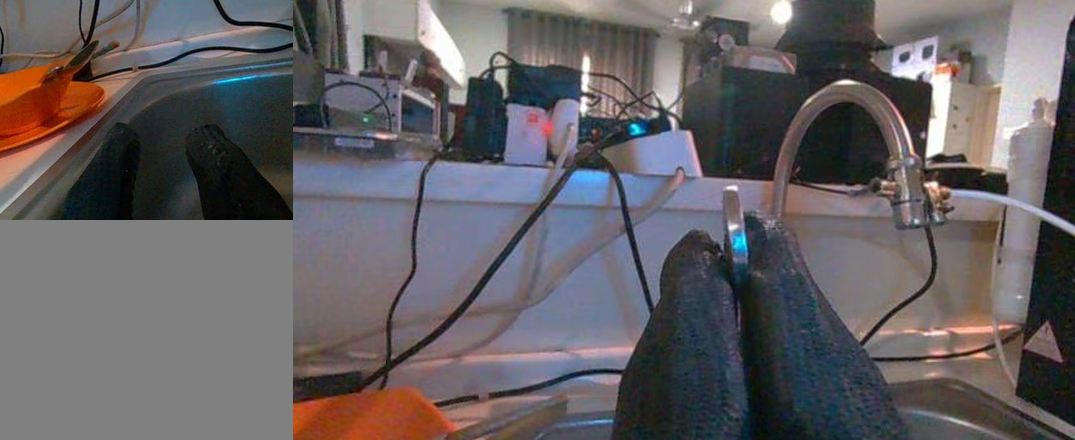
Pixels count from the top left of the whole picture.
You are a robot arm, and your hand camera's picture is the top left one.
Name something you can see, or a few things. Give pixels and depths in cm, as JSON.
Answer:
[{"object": "orange plate", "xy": [82, 98], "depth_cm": 35.9}]

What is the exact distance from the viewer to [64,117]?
1.078ft

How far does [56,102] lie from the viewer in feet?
1.071

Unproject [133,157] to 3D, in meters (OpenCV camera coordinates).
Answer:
(-0.005, 0.017, 0.089)

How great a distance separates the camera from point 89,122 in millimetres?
309

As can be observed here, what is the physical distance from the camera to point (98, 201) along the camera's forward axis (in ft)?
0.200

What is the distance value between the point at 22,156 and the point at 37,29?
1.069 feet

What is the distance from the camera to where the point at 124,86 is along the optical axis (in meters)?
0.403

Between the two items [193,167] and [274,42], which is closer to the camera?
[193,167]

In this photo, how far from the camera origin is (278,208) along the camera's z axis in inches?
2.33

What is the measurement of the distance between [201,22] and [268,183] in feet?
1.199

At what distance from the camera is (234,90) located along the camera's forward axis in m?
0.326

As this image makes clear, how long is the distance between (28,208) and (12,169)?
8.1 cm

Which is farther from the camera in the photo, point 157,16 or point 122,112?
point 157,16

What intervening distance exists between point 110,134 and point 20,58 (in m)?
0.552

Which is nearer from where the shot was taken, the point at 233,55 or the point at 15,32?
the point at 233,55

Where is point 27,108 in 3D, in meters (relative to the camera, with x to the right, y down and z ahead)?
(-0.136, -0.002, 0.290)

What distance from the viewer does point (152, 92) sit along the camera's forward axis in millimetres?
349
